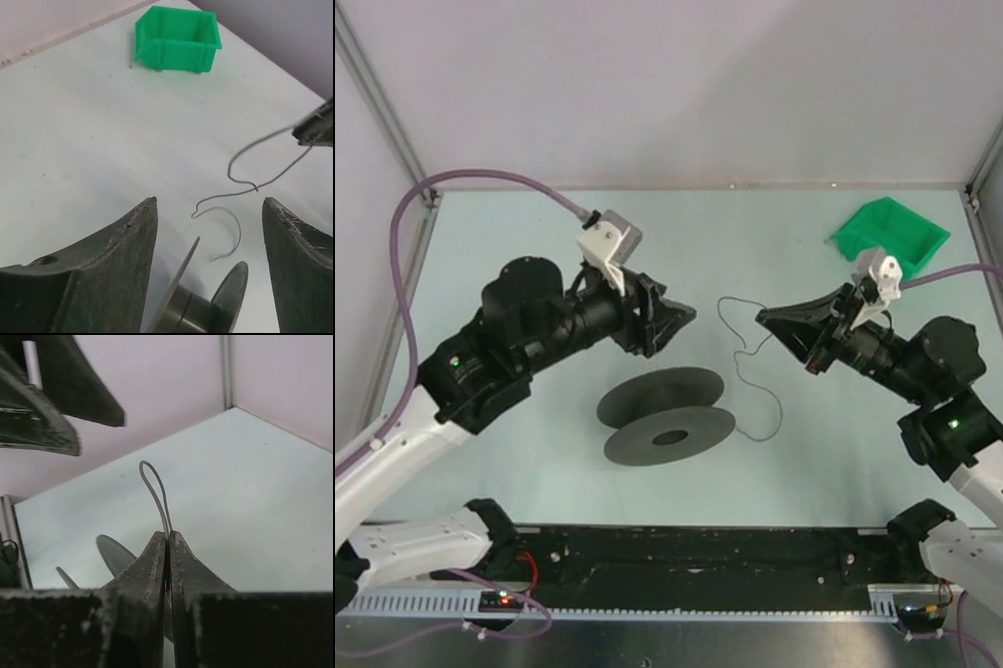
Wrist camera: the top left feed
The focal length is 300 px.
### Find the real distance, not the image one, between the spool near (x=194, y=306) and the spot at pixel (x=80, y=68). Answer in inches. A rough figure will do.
about 21 in

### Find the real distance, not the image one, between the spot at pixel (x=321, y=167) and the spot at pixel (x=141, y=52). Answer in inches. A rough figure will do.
about 18 in

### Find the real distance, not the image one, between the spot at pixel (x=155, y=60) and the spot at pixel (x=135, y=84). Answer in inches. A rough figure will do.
about 3 in

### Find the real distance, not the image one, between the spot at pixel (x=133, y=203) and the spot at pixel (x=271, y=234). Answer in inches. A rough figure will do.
about 16 in

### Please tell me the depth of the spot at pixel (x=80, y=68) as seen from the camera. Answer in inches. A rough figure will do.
about 26 in

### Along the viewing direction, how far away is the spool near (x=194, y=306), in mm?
about 313 mm

